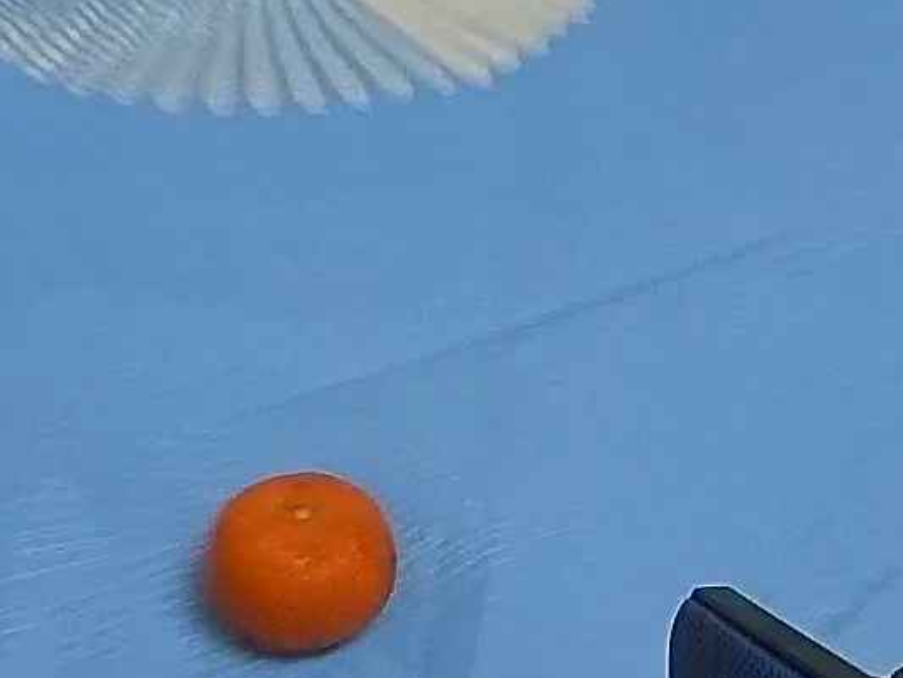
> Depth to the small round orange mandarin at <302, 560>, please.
0.231 meters
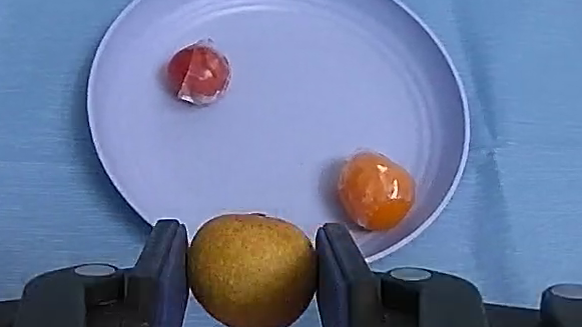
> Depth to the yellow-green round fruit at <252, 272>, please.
0.134 meters
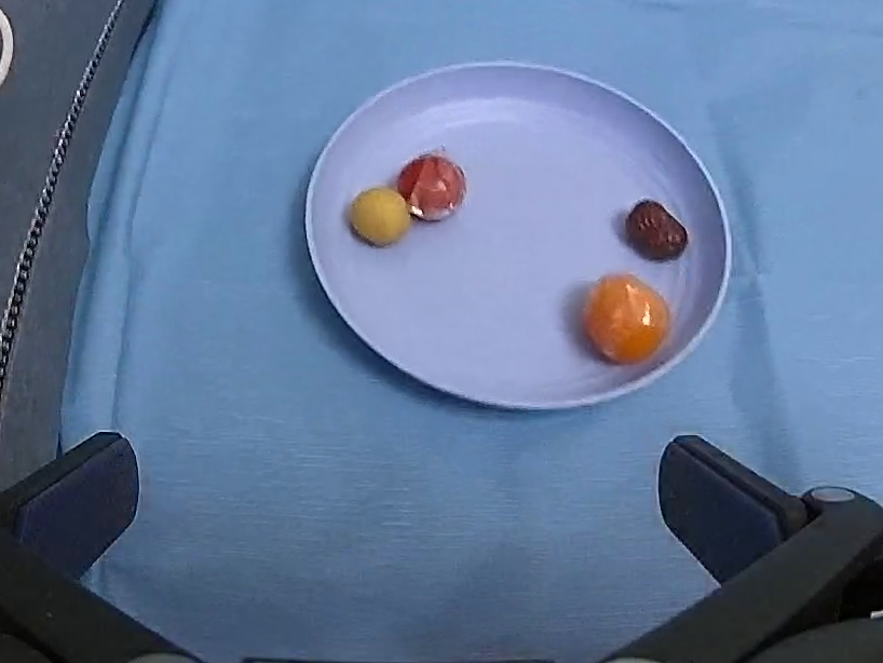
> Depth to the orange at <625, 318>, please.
0.332 meters
